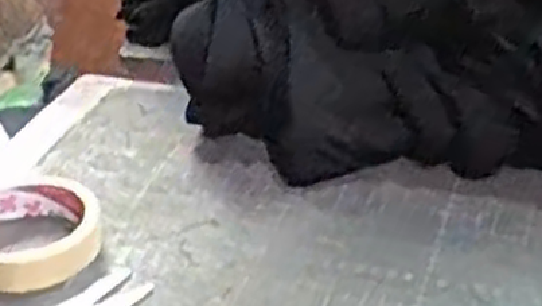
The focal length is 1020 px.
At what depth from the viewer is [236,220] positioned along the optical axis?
2.173 feet

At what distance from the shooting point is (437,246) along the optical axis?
632 mm

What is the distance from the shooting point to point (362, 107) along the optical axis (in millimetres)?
738

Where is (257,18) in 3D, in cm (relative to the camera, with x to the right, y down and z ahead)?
(-1.0, -10.0, 75.9)

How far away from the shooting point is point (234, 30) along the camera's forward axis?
77.3 centimetres

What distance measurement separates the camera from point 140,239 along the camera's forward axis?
645 millimetres

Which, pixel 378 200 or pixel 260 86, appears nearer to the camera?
pixel 378 200

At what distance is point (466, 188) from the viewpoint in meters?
0.69

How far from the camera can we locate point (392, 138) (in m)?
0.74

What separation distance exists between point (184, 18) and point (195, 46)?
2.3 centimetres

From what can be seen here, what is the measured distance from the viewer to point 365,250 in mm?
628

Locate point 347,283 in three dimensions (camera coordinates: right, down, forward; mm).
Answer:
(44, 76, 604)

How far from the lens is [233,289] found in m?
0.60

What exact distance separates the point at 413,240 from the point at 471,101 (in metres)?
0.12

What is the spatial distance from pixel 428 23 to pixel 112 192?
0.787 feet

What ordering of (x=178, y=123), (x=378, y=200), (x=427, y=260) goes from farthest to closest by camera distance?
1. (x=178, y=123)
2. (x=378, y=200)
3. (x=427, y=260)

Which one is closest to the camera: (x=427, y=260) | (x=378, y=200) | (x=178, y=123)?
(x=427, y=260)

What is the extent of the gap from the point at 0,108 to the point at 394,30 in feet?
7.38

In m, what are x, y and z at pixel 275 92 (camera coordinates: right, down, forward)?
(0.003, -0.045, 0.770)

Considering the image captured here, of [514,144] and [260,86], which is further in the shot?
[260,86]

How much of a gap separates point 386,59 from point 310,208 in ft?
0.39

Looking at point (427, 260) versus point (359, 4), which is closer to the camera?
point (427, 260)

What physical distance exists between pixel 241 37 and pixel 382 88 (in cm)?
11.8
